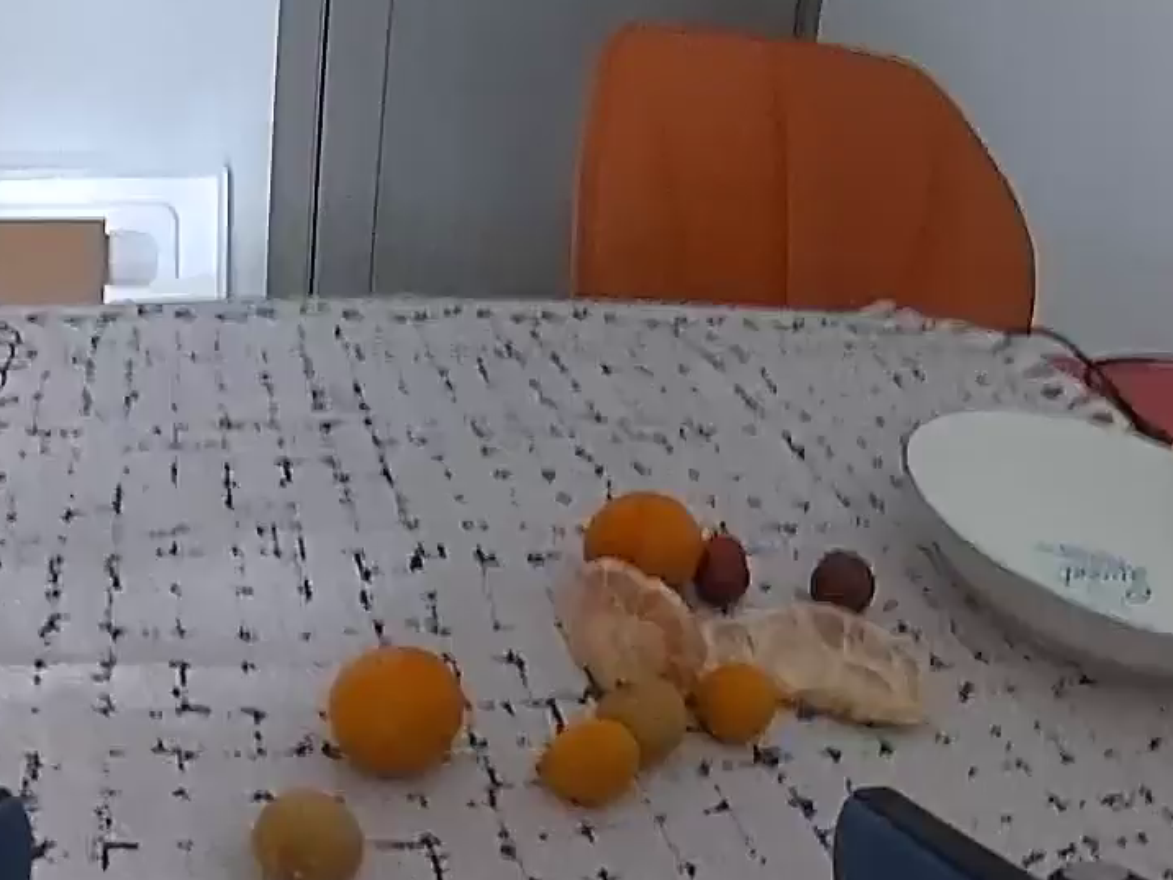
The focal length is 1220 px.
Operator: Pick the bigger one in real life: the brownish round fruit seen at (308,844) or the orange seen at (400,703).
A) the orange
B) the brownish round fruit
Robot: A) the orange
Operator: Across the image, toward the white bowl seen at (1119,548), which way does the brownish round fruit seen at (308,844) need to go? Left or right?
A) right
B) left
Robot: A) right
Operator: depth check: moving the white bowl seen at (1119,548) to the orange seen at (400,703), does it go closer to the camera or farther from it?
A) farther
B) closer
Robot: B) closer
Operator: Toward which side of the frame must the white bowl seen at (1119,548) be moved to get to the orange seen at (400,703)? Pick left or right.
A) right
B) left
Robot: B) left
